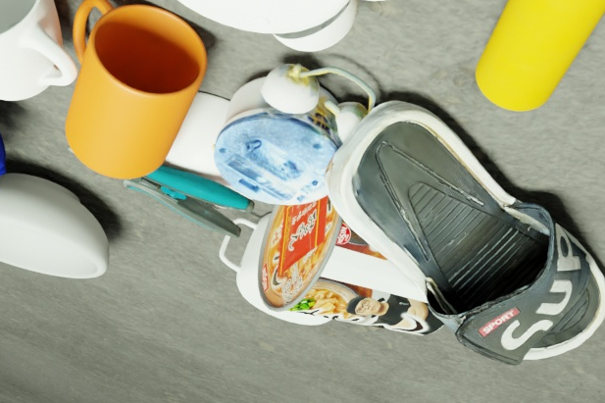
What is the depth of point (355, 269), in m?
0.614
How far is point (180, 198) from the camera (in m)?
0.667
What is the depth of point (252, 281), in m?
0.752
